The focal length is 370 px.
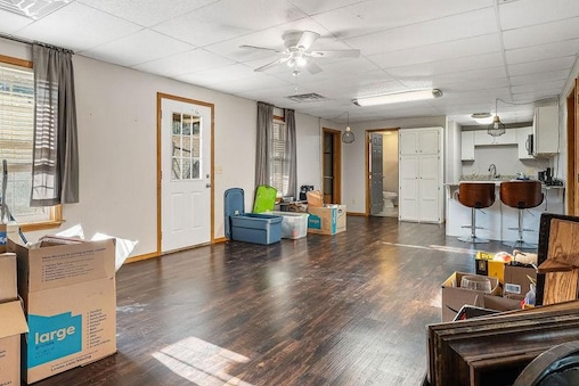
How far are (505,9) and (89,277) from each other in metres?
3.60

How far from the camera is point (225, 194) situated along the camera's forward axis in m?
5.91

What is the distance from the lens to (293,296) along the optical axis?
133 inches

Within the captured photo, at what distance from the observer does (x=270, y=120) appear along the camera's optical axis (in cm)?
675

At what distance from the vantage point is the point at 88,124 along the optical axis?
3985 mm

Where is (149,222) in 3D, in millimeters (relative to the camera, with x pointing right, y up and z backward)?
(-1853, -389, -4750)

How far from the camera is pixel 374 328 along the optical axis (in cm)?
275

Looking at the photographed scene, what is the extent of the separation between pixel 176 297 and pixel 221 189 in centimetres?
277

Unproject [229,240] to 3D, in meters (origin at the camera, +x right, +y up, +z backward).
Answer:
(-0.99, -0.78, -5.96)

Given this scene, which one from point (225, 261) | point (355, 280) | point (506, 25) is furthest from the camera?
point (225, 261)

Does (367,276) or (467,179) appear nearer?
(367,276)

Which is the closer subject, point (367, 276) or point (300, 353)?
point (300, 353)

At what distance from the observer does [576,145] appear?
167 inches

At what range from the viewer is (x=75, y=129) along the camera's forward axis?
3762 mm

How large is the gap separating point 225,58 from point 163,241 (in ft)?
8.44

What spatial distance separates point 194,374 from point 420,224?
6.86 m

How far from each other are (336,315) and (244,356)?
0.94 meters

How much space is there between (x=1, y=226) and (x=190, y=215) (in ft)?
10.7

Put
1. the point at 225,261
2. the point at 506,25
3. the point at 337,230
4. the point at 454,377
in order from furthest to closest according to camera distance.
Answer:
the point at 337,230 > the point at 225,261 > the point at 506,25 > the point at 454,377

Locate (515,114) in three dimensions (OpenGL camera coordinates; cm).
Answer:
(489, 172, -818)

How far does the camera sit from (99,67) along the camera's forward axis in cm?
407

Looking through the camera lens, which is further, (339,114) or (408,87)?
(339,114)

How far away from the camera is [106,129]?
4.18 m
